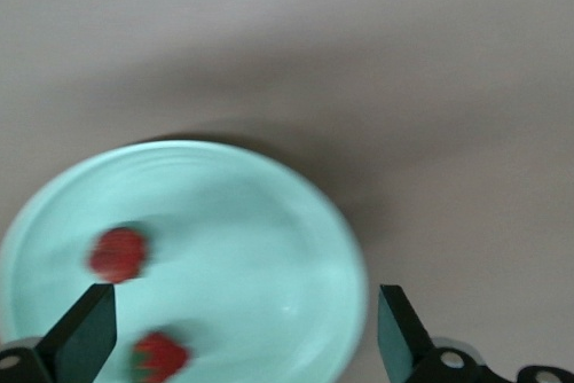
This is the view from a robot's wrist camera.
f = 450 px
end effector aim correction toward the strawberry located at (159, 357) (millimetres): 57 to the left, then 78 down
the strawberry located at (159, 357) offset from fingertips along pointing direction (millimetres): 83
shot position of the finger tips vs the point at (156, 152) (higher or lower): lower
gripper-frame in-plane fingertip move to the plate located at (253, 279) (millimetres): 3 to the left, then 38 down
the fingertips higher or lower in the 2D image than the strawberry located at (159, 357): higher
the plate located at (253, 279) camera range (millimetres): 265
